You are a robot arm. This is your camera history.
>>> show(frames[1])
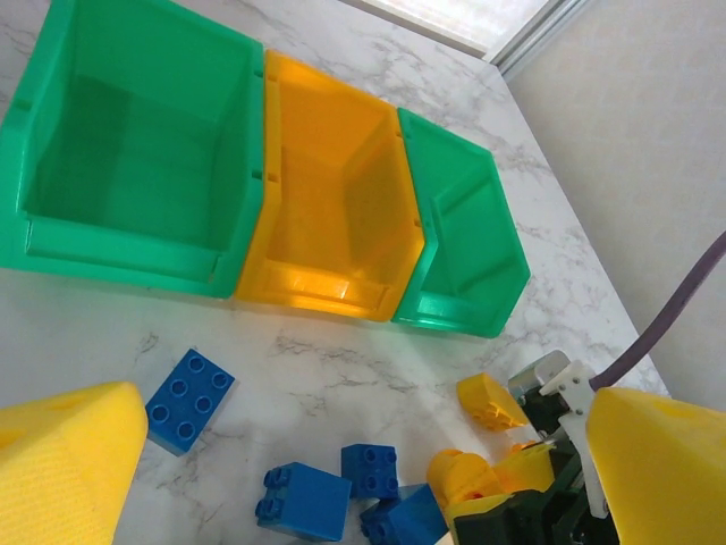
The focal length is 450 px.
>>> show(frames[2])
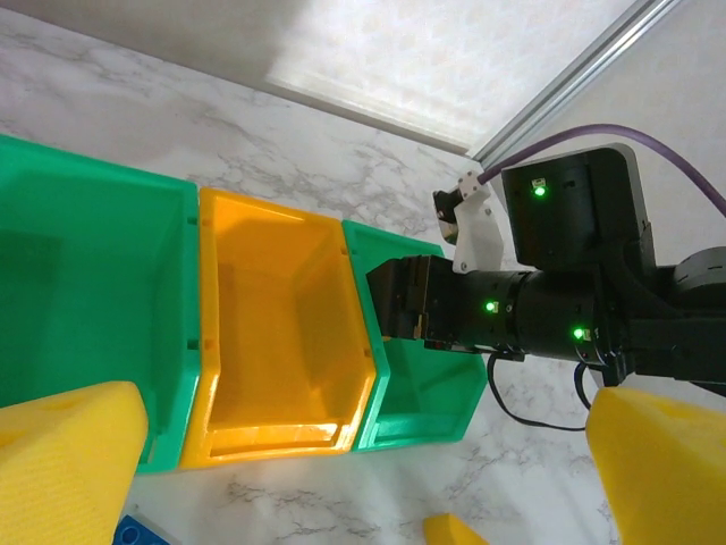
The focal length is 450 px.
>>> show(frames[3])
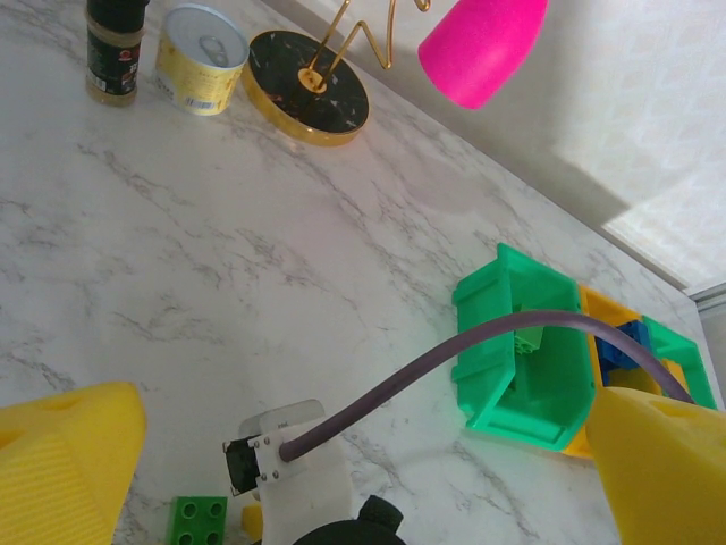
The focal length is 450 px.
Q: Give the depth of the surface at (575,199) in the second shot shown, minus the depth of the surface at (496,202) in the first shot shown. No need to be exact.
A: -7 inches
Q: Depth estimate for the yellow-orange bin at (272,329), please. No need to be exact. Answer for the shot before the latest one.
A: 15 inches
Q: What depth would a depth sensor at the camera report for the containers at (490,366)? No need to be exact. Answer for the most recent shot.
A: 16 inches
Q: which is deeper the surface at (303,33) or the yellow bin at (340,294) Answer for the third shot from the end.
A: the surface at (303,33)
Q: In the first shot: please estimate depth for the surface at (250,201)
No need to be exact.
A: 10 inches
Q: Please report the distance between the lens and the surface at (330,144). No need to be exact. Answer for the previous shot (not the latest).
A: 23 inches
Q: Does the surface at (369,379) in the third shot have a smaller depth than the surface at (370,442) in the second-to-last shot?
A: nope
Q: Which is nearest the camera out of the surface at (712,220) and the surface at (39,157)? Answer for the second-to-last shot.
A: the surface at (39,157)
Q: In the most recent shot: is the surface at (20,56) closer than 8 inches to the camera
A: nope
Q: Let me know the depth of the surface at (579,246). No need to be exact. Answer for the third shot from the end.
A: 26 inches
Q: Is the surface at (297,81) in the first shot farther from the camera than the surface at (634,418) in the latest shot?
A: yep
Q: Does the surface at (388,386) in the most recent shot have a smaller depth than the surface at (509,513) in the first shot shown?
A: yep
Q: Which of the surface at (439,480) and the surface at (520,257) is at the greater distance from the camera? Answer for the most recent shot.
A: the surface at (520,257)
